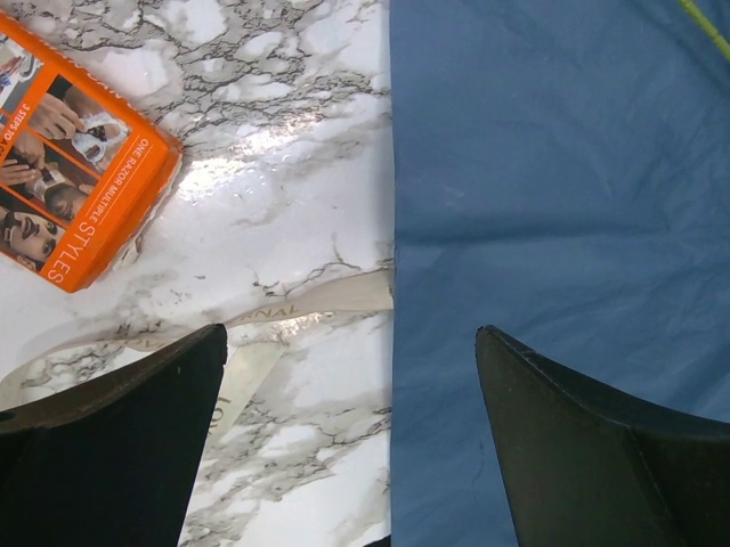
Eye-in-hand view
Prompt: How far away from the fingertips is the orange packet? Don't guess: give NOT_FOUND if it isn't shown.
Response: Approximately 17 centimetres

Prompt: Point to a beige ribbon strip, then give the depth in centimetres. Don't guess: give NOT_FOUND if it isn't shown.
Response: 308,300, 28 centimetres

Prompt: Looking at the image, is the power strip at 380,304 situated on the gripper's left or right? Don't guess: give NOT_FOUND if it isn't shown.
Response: NOT_FOUND

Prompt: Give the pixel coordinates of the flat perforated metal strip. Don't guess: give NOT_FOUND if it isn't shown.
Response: NOT_FOUND

